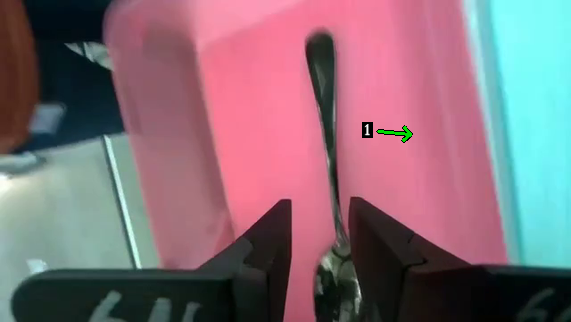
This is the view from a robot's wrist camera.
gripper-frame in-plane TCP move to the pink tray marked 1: 59 mm right / 13 mm up
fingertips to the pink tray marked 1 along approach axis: 66 mm
